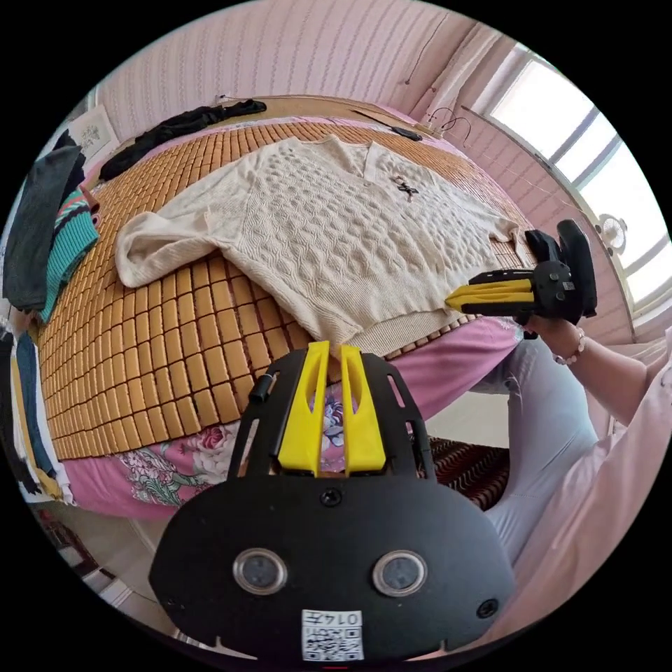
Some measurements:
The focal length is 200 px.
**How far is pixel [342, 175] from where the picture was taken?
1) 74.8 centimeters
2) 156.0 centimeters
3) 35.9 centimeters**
3) 35.9 centimeters

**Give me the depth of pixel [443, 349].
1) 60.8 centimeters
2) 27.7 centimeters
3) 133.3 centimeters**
2) 27.7 centimeters

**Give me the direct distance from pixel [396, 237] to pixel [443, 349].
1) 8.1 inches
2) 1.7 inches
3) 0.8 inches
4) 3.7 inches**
1) 8.1 inches

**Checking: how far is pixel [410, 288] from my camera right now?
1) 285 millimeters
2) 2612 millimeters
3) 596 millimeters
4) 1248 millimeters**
1) 285 millimeters

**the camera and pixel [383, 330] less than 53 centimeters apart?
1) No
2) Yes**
2) Yes

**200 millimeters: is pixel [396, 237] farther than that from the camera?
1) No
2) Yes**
2) Yes

